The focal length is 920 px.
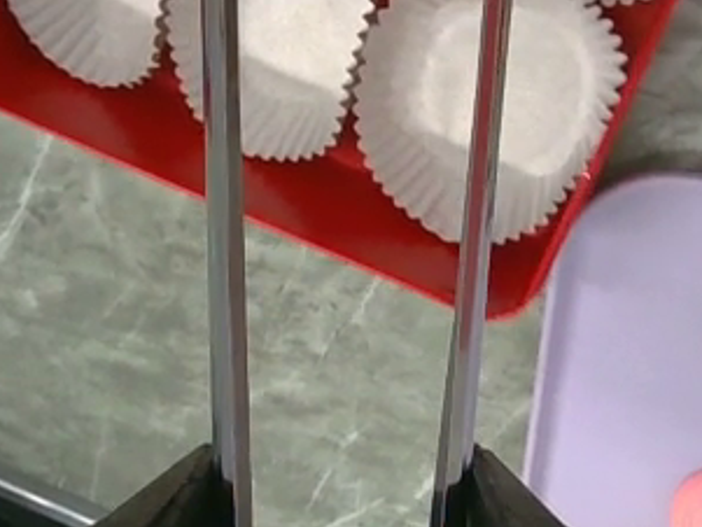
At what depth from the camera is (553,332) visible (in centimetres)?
31.4

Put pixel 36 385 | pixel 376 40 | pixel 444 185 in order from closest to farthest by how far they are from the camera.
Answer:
pixel 376 40
pixel 444 185
pixel 36 385

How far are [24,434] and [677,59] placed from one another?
12.89 inches

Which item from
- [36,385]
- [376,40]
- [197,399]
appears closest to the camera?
[376,40]

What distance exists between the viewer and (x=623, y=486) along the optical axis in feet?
1.083

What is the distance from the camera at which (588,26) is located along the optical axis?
25.5 cm

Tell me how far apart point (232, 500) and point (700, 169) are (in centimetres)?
20.4

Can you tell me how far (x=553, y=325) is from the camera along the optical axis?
0.313m

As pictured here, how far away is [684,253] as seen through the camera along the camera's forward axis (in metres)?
0.289

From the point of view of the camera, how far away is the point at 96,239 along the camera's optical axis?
36.7cm

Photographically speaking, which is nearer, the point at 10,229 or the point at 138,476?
the point at 10,229

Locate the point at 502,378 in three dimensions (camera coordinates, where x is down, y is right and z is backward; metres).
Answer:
(0.043, 0.055, -0.333)

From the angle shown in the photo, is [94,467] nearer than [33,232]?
No

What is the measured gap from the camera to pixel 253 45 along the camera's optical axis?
307 mm

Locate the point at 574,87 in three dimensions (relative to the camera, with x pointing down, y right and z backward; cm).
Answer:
(-5.2, 6.7, -27.8)

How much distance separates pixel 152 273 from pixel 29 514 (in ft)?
0.541

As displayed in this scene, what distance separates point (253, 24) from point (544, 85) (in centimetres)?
9.5

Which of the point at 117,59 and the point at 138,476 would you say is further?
the point at 138,476

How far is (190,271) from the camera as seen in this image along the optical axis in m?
0.359

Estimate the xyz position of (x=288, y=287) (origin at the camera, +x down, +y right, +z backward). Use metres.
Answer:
(0.010, -0.024, -0.347)

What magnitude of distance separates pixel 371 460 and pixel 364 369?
0.141 ft

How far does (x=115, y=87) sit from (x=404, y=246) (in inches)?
4.34

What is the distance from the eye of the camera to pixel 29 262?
384 millimetres
